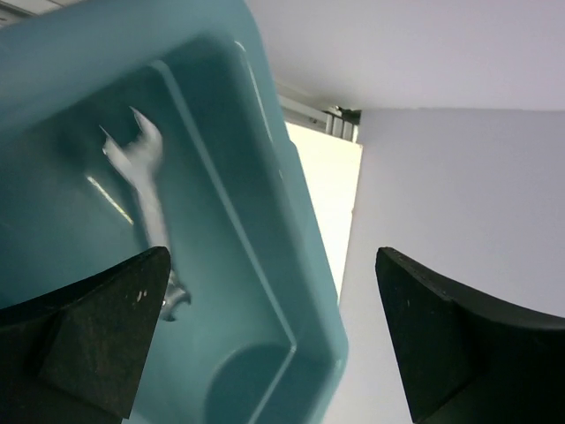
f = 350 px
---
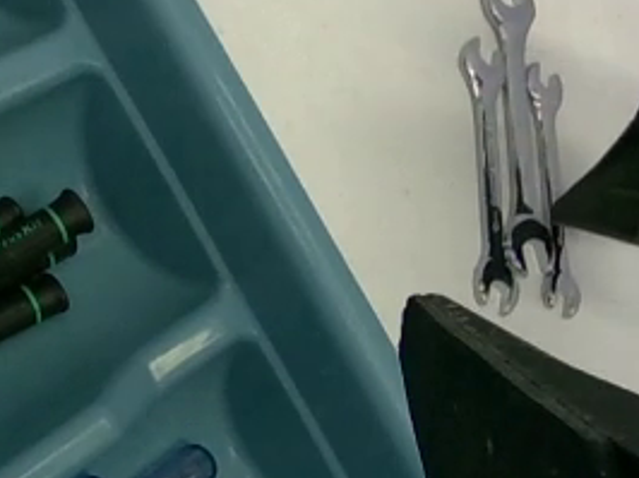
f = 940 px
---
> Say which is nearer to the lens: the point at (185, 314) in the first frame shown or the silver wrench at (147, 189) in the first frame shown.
the silver wrench at (147, 189) in the first frame shown
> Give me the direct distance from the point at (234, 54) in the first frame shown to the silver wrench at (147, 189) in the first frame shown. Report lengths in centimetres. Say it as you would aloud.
ten centimetres
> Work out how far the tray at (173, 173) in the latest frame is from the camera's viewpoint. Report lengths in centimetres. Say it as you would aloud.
thirty-six centimetres
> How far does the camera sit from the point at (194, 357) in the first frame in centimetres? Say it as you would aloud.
twenty-six centimetres
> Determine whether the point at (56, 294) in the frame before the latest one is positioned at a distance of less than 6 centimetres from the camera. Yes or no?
no
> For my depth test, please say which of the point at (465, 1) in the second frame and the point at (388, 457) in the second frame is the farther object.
the point at (465, 1) in the second frame
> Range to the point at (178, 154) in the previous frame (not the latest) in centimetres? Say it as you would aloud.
nineteen centimetres
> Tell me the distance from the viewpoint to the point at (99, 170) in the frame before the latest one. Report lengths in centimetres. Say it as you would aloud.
eighteen centimetres
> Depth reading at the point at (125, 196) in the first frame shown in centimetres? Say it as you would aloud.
twenty centimetres
